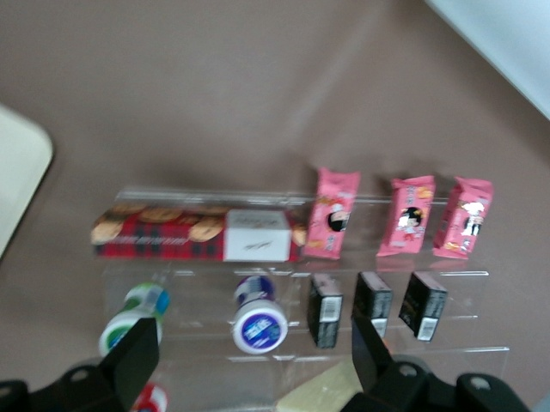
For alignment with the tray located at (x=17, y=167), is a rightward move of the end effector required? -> Nope.
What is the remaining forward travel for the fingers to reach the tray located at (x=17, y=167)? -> 287 mm.
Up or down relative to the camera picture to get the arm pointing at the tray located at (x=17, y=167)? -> Up.
